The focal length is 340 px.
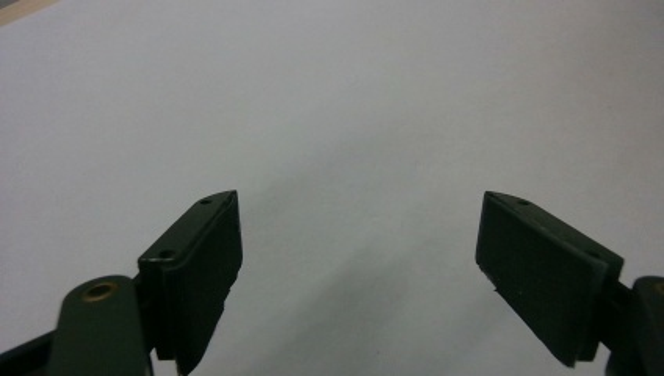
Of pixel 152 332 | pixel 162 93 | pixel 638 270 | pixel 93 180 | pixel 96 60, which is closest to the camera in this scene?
pixel 152 332

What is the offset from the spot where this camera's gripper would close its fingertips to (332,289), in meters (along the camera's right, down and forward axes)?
(-0.009, 0.033, 0.024)

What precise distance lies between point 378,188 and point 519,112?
0.277 feet

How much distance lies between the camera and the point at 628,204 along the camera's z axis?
0.140 meters

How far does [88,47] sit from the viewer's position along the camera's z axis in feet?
0.827

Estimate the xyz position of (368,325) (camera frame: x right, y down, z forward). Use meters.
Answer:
(0.014, 0.052, 0.129)

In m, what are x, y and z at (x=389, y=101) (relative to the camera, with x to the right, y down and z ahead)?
(0.031, -0.048, 0.187)

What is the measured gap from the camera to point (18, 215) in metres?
0.177

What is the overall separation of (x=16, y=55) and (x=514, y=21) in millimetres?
356

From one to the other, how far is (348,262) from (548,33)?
0.182m

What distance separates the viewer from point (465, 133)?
0.169 meters

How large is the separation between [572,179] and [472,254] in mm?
59

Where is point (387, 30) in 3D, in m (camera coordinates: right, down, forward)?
(0.036, -0.102, 0.220)

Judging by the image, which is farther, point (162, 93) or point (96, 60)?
point (96, 60)

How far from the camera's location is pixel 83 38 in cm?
26.0

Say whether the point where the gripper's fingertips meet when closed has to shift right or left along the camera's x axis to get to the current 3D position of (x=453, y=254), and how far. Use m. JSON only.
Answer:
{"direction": "right", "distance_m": 0.040}

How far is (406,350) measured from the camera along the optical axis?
12.3cm

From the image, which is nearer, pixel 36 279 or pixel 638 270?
pixel 638 270

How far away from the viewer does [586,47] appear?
0.190 meters

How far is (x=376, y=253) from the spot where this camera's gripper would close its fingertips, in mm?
37

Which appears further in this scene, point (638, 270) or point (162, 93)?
point (162, 93)

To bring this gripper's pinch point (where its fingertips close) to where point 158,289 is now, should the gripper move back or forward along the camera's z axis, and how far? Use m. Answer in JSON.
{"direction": "back", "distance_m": 0.049}

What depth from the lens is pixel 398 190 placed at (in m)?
0.157

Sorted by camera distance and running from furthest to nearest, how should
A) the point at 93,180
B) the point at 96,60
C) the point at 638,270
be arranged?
1. the point at 96,60
2. the point at 93,180
3. the point at 638,270

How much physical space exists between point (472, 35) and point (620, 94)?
0.278ft

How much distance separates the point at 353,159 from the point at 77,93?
0.637ft

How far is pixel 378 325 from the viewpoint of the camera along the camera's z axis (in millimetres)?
129
